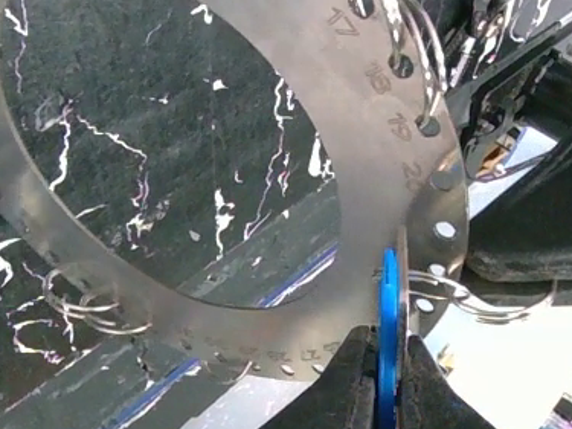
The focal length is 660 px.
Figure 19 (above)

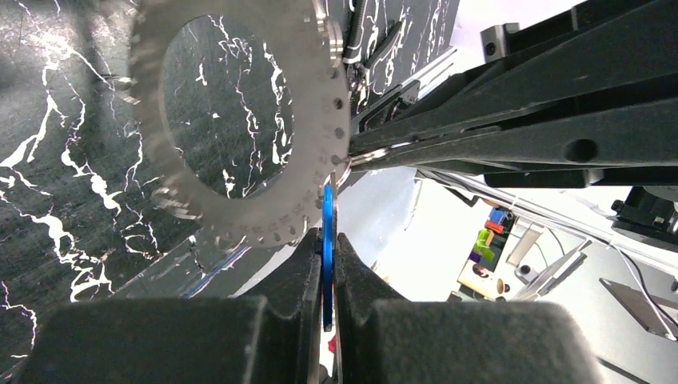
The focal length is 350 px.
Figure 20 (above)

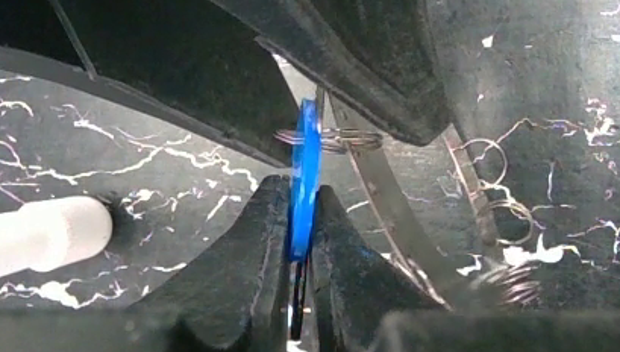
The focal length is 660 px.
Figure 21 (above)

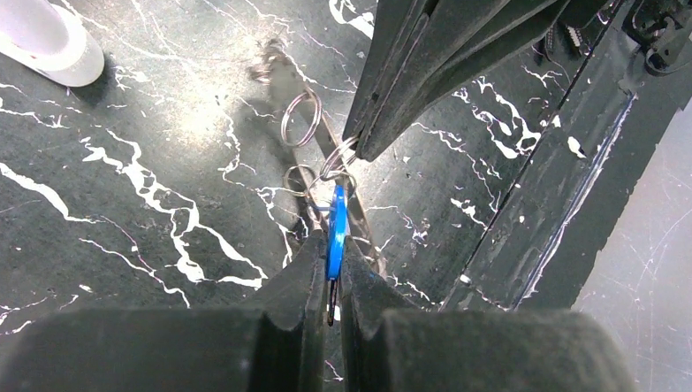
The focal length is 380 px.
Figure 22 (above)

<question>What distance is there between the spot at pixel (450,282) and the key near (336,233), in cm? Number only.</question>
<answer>23.2</answer>
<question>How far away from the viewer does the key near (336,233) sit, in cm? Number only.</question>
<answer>11.6</answer>
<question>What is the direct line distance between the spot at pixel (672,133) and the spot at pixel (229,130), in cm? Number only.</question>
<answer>44.2</answer>
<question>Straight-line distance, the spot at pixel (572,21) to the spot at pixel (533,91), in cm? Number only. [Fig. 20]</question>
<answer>5.6</answer>
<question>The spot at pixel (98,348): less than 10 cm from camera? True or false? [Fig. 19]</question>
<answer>False.</answer>
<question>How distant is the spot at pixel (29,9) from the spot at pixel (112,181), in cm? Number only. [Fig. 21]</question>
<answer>24.8</answer>
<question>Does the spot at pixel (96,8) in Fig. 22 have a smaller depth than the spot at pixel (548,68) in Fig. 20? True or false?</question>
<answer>False.</answer>
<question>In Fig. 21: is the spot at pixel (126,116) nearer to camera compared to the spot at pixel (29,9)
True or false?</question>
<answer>False.</answer>
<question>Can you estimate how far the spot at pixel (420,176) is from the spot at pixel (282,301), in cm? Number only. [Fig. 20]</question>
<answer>88.8</answer>
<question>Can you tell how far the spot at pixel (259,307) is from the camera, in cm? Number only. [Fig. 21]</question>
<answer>7.9</answer>
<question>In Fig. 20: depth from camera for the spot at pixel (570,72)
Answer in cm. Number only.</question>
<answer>10.9</answer>
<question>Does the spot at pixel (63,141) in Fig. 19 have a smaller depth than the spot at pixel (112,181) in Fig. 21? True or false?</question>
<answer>True.</answer>
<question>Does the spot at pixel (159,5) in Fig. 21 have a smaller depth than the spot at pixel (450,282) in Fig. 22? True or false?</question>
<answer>True.</answer>
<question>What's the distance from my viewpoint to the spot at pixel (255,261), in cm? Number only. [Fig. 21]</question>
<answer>9.7</answer>
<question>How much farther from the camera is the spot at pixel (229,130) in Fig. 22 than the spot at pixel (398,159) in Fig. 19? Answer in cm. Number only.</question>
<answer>14.4</answer>
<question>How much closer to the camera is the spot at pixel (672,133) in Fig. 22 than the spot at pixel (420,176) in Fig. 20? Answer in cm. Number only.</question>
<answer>52.7</answer>
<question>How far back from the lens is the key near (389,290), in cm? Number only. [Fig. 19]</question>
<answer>11.2</answer>
